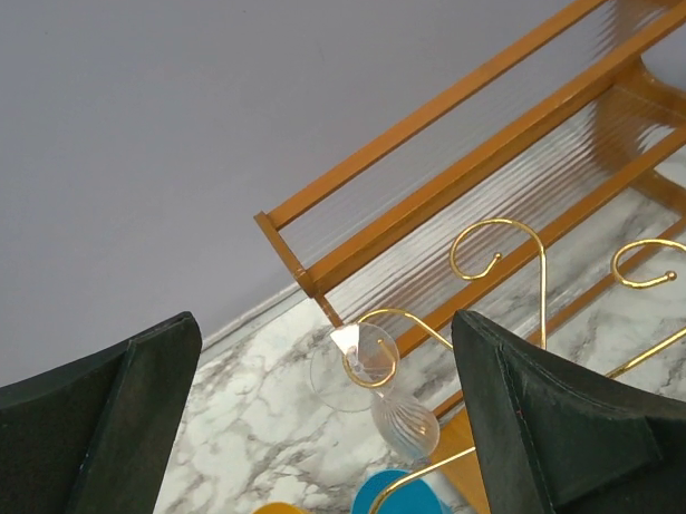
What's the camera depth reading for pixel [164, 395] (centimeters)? 11.8
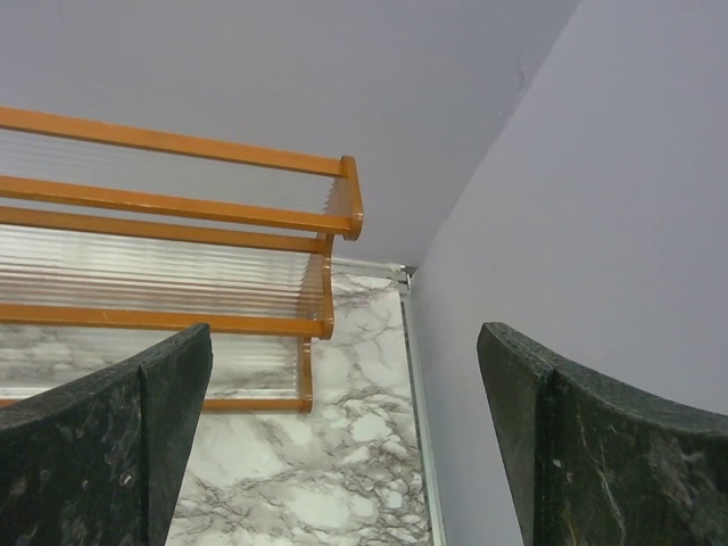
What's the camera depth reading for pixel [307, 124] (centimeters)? 59.8
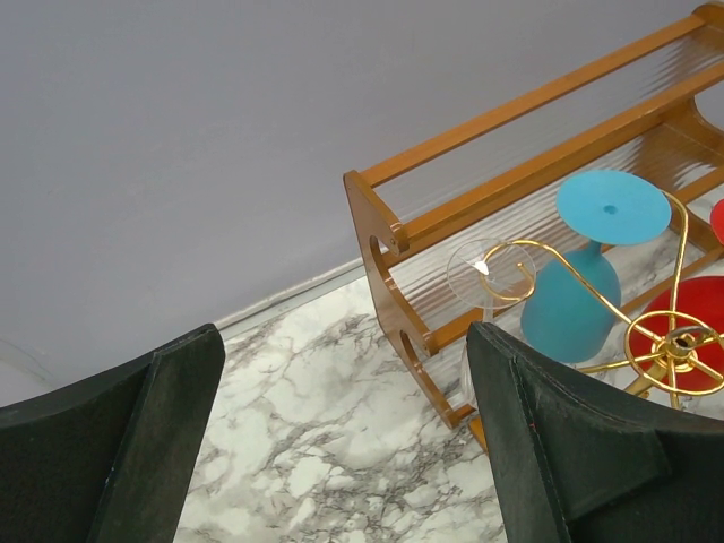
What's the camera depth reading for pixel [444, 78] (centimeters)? 59.0
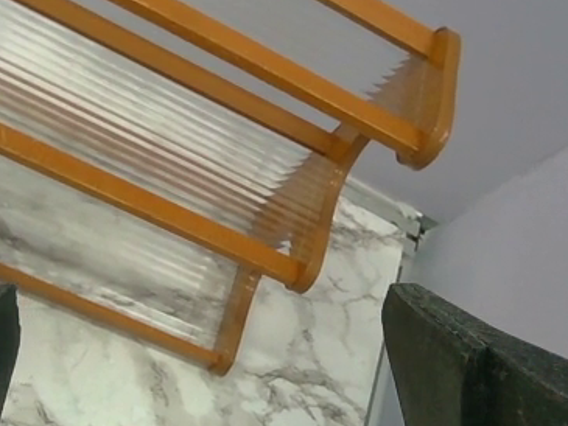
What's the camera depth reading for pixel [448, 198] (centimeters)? 73.5
